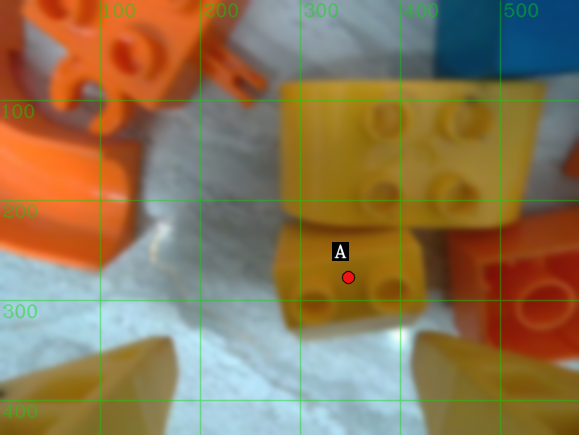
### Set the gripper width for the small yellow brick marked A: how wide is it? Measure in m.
0.03

